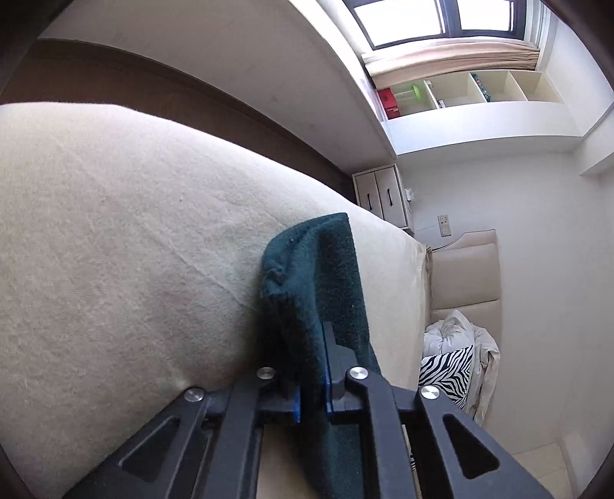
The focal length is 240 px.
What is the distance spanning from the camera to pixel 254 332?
94 mm

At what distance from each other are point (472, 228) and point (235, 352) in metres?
1.97

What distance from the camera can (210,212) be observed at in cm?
8.3

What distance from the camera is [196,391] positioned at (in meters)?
0.06

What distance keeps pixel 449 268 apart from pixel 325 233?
1715 millimetres

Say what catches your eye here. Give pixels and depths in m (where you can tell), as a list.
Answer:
- small white cabinet (379, 195): 1.519 m
- teal sweater (311, 268)
- padded headboard (467, 276): 1.433 m
- cream sheet (114, 230): 0.051 m

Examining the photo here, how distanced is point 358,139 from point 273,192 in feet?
4.26

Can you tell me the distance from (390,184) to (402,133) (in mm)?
430

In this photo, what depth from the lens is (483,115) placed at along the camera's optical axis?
3.500 ft

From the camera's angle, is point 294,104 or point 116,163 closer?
point 116,163

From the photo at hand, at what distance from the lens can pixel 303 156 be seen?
1197 mm

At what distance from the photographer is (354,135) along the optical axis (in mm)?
1133

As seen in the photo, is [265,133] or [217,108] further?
[265,133]

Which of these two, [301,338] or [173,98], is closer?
[301,338]

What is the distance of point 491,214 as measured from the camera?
1416 millimetres

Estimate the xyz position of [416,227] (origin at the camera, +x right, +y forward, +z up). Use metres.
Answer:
(0.882, 1.748, 0.311)

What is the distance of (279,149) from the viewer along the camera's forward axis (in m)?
1.03

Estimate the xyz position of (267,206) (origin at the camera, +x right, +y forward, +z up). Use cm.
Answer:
(-1.9, 11.2, 2.9)
